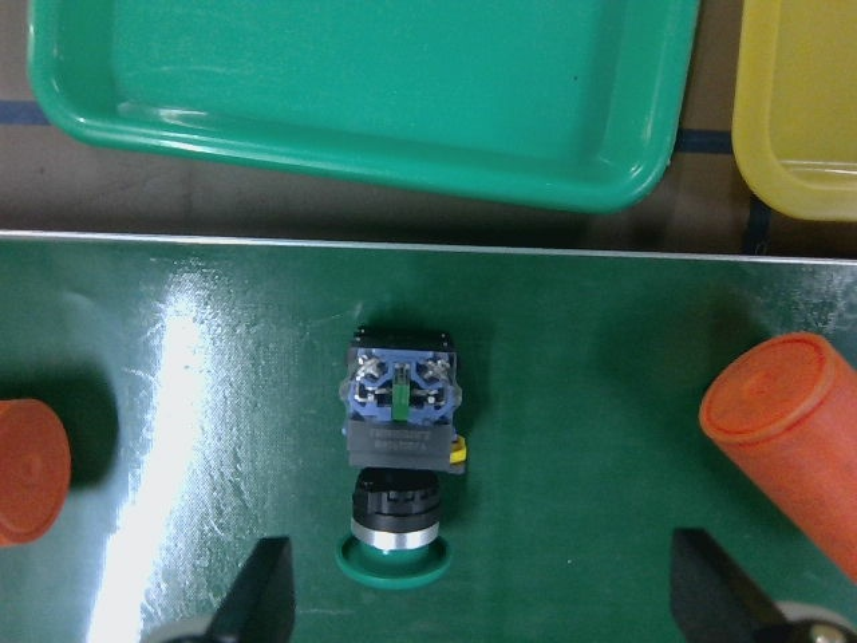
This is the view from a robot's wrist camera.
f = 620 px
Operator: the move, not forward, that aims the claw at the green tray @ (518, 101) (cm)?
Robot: right 2.5 cm; up 13.8 cm
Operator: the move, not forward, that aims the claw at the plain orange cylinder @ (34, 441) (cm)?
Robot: left 14.0 cm; up 1.5 cm
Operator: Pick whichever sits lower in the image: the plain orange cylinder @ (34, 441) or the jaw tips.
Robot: the jaw tips
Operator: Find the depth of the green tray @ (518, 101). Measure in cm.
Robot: ~26.3 cm
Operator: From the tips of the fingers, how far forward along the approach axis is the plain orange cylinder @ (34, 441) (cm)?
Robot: ~4.1 cm
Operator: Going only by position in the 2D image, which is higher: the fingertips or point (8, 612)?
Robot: the fingertips
